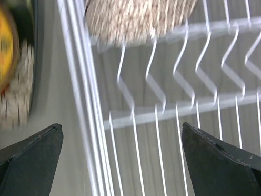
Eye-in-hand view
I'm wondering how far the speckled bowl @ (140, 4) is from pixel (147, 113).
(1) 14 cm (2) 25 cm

1

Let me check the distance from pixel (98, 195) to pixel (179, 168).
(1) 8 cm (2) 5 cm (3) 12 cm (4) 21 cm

3

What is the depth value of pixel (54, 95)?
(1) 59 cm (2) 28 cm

2

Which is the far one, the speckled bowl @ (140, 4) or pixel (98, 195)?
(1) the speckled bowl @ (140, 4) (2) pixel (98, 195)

2

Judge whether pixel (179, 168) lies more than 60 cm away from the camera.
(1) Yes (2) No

2

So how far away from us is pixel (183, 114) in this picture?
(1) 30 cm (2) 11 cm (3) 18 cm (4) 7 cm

1

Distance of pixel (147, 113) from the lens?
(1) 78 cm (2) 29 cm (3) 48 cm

2

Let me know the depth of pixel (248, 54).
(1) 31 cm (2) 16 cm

1

